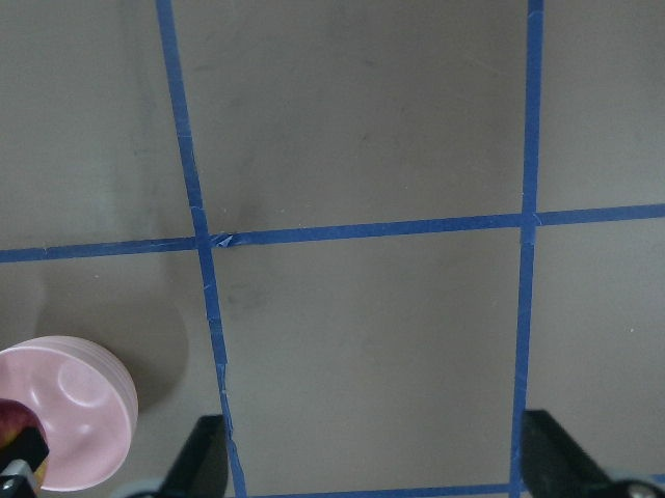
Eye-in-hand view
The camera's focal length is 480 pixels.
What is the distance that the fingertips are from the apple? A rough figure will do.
24 cm

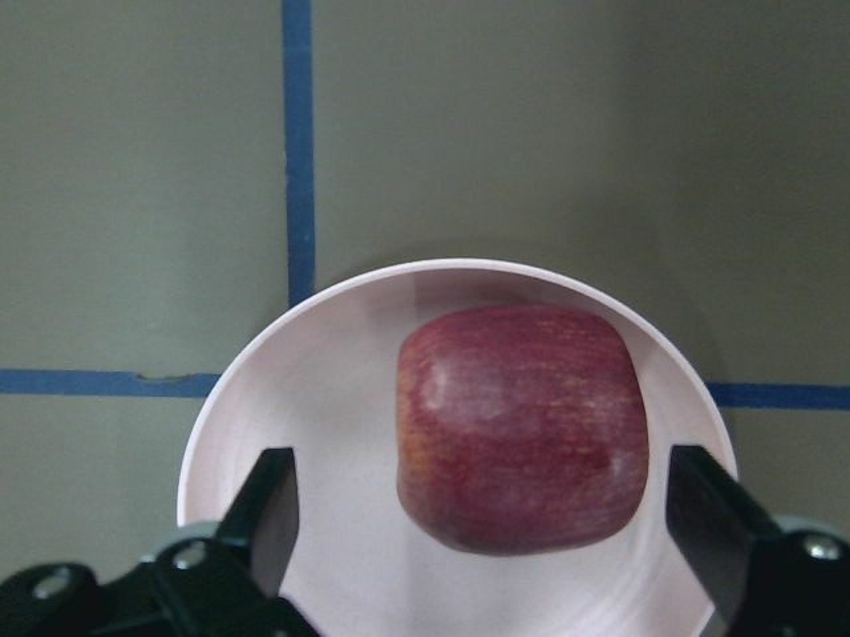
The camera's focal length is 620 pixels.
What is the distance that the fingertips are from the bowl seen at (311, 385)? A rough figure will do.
9 cm

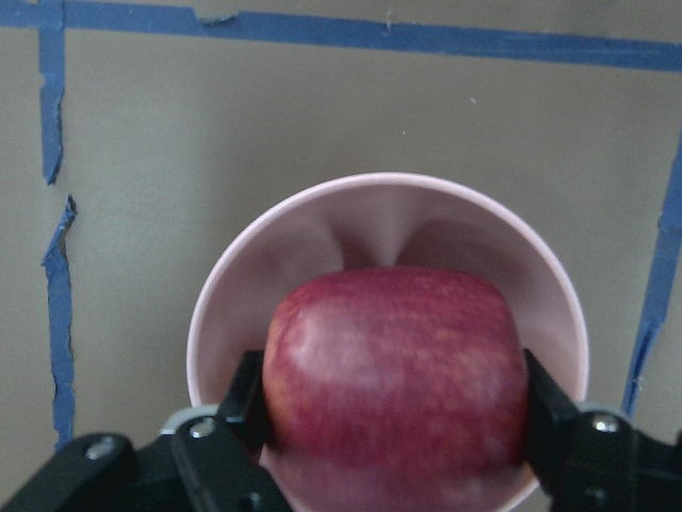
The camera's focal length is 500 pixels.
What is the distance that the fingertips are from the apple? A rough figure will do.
4 cm

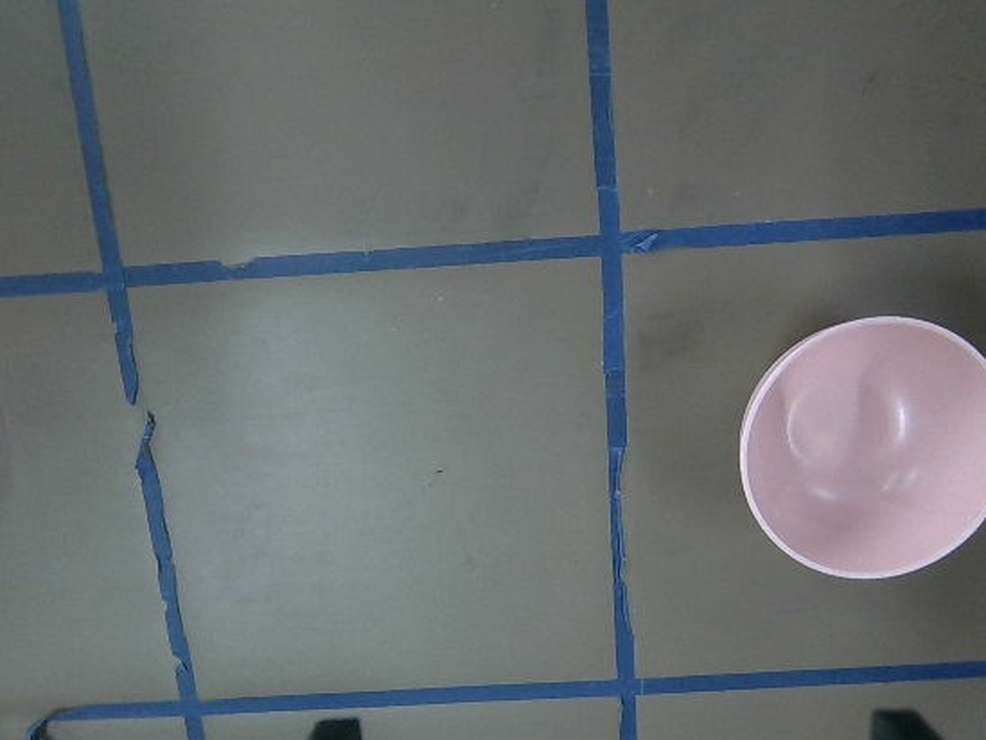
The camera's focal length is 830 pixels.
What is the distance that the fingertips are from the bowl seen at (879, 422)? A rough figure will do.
30 cm

